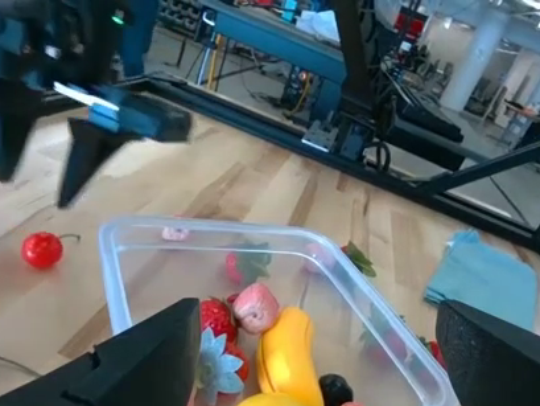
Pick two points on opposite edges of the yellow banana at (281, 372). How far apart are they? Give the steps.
Actual span ≈ 3.5 cm
Endpoints: (257, 377), (313, 367)
Apparent span = √((313 - 257)² + (377 - 367)²) = 57 px
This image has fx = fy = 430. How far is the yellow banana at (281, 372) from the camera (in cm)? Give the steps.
Depth = focal length × actual span / apparent span = 430 × 3.5 / 57 = 26.4 cm
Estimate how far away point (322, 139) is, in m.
0.736
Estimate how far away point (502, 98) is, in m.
3.647
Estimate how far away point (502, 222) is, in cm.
70.9
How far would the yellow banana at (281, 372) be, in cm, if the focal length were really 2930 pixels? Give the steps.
Depth = focal length × actual span / apparent span = 2930 × 3.5 / 57 = 179.9 cm
